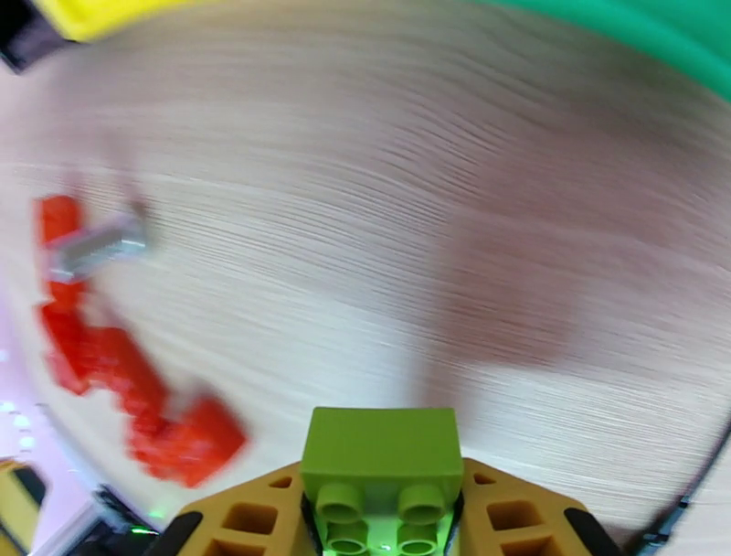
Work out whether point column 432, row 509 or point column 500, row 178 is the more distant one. Point column 500, row 178
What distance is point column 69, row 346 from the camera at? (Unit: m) 0.184 meters
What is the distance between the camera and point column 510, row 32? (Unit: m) 0.075 meters
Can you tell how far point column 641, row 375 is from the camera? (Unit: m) 0.093 meters
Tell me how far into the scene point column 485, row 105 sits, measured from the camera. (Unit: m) 0.085 meters
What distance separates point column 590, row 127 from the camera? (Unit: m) 0.077 meters
